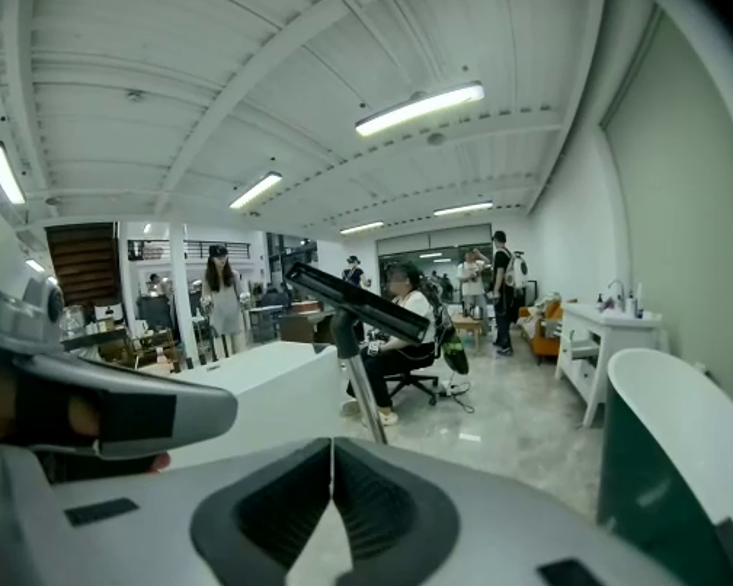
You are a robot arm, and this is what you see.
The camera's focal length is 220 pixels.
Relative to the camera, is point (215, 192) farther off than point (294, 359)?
Yes

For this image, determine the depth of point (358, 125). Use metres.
1.91 metres

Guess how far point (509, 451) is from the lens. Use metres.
1.04 metres

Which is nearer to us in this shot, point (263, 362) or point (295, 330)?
Point (263, 362)

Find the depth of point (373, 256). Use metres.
5.09 metres

